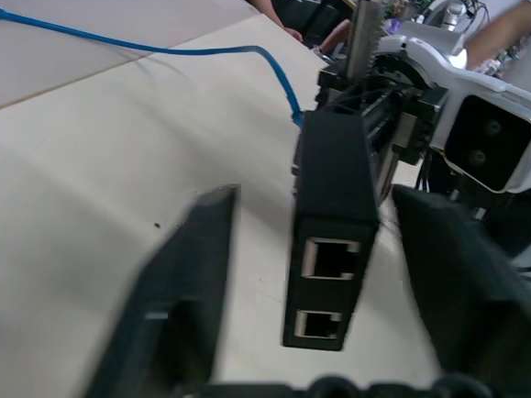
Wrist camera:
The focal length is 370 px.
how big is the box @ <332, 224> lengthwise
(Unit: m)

around 0.069m

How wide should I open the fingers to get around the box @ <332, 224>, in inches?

around 0.7in

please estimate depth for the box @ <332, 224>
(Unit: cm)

around 7.9cm

